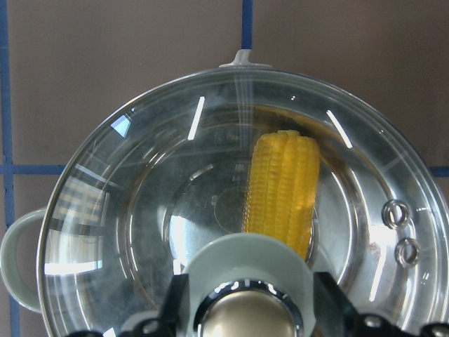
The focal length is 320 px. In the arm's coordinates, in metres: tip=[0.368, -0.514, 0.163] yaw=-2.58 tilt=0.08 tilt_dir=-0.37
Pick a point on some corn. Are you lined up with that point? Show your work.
Corn: pixel (284, 173)
Where the gripper would land: (250, 288)
Error right in the image ≈ 0.025 m
Error up in the image ≈ 0.054 m
Image right, in the arm's axes = (cos(yaw), sin(yaw)) = (cos(-2.58), sin(-2.58)) = (-0.846, -0.533)
Image up, in the arm's axes = (-sin(yaw), cos(yaw)) = (0.533, -0.846)
Move = error right × image right + error up × image up = 0.025 × (-0.846, -0.533) + 0.054 × (0.533, -0.846) = (0.008, -0.059) m
Goal = tip + move = (0.368, -0.514) + (0.008, -0.059) = (0.376, -0.573) m
Distance to move = √(0.008² + (-0.059)²) = 0.060 m
Lined up (within 0.02 m)? 0.060 ≥ 0.02, so no
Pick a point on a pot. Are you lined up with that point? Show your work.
Pot: pixel (151, 189)
Where the gripper would land: (250, 288)
Error right in the image ≈ -0.078 m
Error up in the image ≈ 0.042 m
Image right, in the arm's axes = (cos(yaw), sin(yaw)) = (cos(-2.58), sin(-2.58)) = (-0.846, -0.533)
Image up, in the arm's axes = (-sin(yaw), cos(yaw)) = (0.533, -0.846)
Move = error right × image right + error up × image up = -0.078 × (-0.846, -0.533) + 0.042 × (0.533, -0.846) = (0.088, 0.006) m
Goal = tip + move = (0.368, -0.514) + (0.088, 0.006) = (0.456, -0.508) m
Distance to move = √(0.088² + 0.006²) = 0.088 m
Lined up (within 0.02 m)? 0.088 ≥ 0.02, so no
